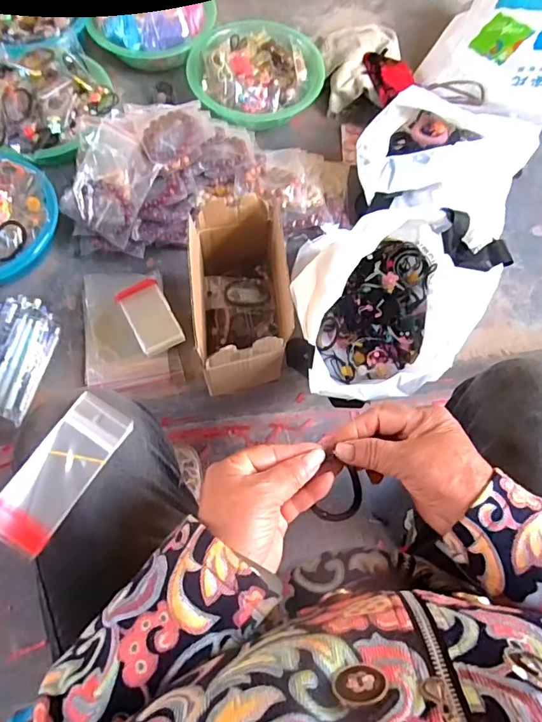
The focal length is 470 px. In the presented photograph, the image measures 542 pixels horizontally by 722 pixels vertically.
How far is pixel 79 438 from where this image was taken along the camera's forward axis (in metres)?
0.387

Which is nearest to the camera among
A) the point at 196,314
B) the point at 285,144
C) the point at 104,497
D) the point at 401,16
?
the point at 104,497

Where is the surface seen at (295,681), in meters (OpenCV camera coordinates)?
(0.011, 0.144, 0.213)

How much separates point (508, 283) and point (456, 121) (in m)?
0.275

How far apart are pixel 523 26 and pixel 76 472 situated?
3.247 feet

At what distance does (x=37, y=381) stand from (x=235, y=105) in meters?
0.562

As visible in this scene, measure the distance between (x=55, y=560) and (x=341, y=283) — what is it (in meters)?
0.423

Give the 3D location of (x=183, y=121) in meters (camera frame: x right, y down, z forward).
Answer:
(-0.129, -0.354, 0.699)

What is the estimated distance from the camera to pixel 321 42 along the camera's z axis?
36.05 inches

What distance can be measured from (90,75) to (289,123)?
355mm

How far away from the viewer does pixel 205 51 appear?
33.44 inches

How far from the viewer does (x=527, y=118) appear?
2.606 feet

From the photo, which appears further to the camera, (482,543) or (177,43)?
(177,43)

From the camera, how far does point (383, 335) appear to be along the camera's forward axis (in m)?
0.711

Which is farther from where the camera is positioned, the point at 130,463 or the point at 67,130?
the point at 67,130

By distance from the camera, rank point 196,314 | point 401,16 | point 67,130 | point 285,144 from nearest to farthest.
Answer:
1. point 196,314
2. point 67,130
3. point 285,144
4. point 401,16

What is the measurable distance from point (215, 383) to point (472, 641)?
44.4 centimetres

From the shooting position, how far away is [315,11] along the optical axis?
100.0cm

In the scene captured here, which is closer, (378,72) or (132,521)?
(132,521)

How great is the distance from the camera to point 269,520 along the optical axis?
307mm

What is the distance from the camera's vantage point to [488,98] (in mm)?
820

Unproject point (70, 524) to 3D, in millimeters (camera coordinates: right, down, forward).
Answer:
(-160, 131, 379)

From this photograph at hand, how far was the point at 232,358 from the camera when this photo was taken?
1.848ft
